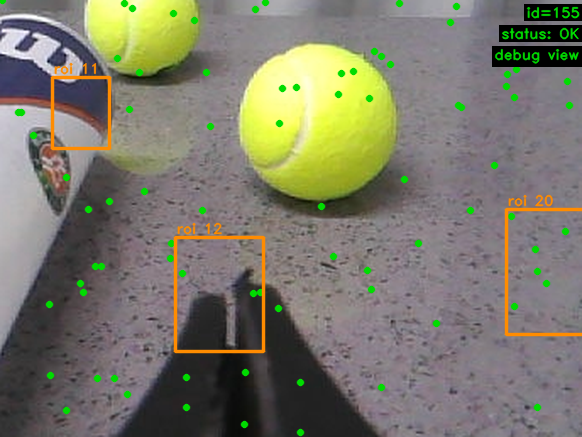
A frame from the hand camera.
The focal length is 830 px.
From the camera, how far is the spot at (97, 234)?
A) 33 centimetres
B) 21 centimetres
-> A)
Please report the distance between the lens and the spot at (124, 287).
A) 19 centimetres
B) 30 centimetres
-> B)
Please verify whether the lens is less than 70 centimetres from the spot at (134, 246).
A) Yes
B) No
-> A)
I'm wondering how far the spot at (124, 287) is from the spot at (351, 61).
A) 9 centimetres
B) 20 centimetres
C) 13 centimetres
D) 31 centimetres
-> C)
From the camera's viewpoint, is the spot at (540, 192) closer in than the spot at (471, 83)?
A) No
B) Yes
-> B)
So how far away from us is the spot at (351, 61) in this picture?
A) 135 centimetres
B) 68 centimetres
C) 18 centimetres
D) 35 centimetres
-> D)
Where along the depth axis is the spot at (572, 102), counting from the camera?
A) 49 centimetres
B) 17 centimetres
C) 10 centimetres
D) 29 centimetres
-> A)
